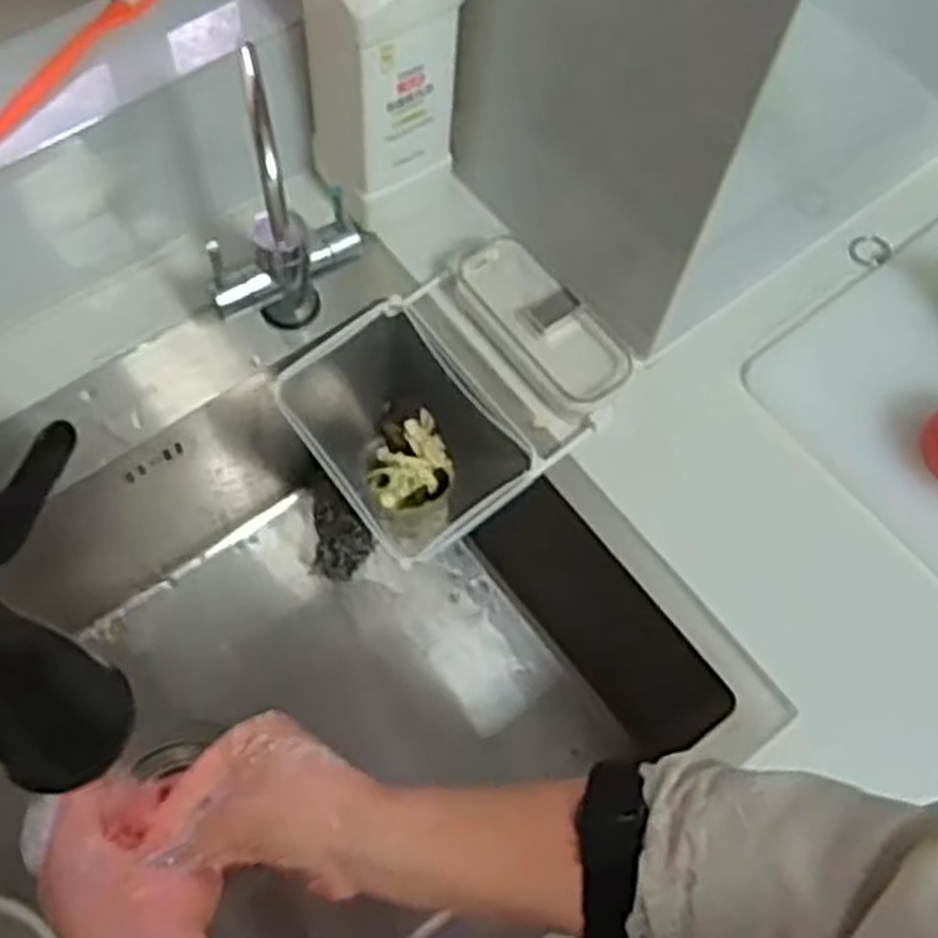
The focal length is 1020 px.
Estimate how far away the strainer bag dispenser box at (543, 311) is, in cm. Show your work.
Edge pixels: (467, 253), (610, 395)
Physical size ≈ 13.9 cm
Apparent size = √((610 − 467)² + (395 − 253)²) = 202 px
Depth = focal length × physical size ÷ apparent size = 1020 × 13.9 ÷ 202 = 70.2 cm
